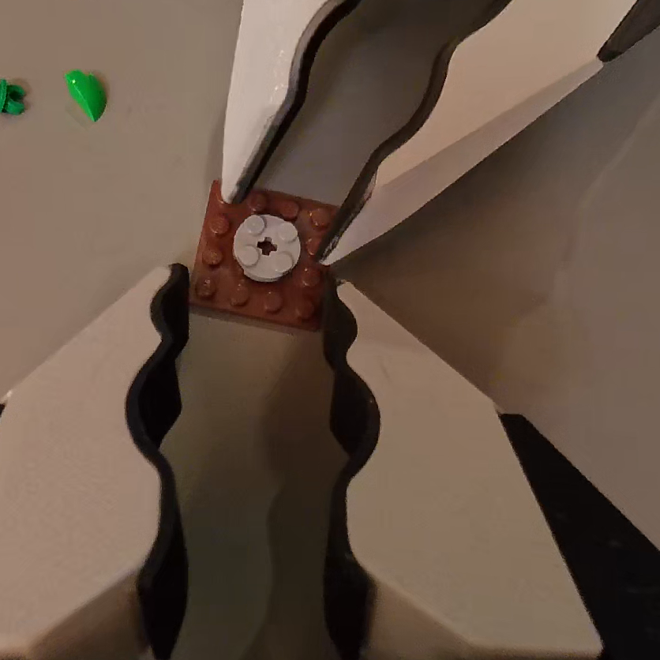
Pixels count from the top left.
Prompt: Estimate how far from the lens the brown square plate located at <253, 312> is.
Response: Around 15.1 centimeters.

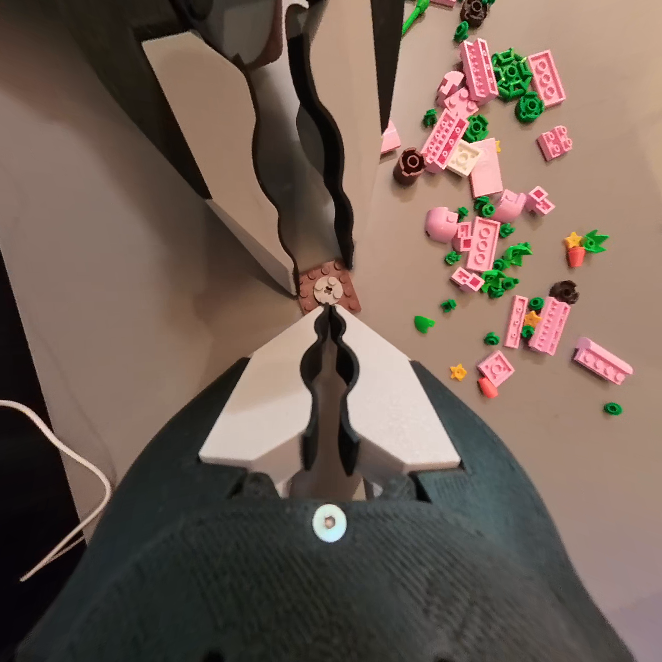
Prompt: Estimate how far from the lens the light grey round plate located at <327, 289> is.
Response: Around 16.1 centimeters.

